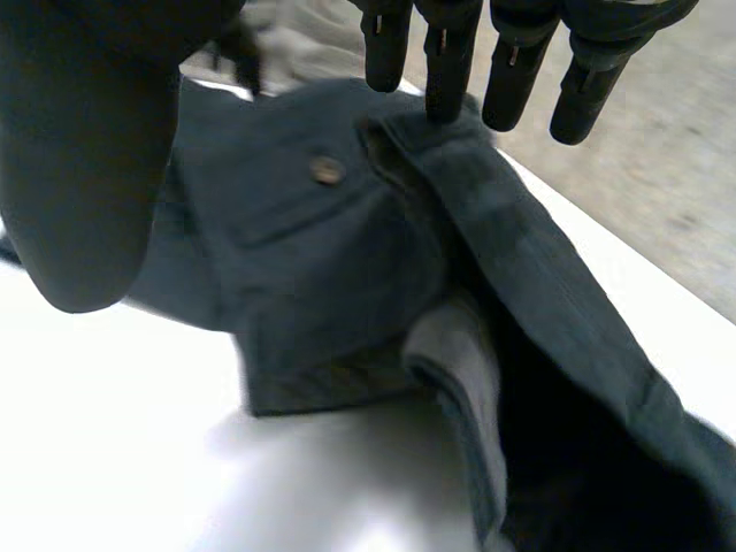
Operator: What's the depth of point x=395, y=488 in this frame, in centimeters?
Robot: The depth is 24.0 centimeters.
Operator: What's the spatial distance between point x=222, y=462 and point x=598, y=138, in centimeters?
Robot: I get 67.7 centimeters.
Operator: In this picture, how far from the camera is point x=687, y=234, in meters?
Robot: That's 0.624 meters.
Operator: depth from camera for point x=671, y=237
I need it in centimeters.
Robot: The camera is 63.7 centimeters from point x=671, y=237.
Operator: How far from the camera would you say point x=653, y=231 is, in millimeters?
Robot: Its depth is about 650 millimeters.
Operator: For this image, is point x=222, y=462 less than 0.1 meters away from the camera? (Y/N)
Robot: N
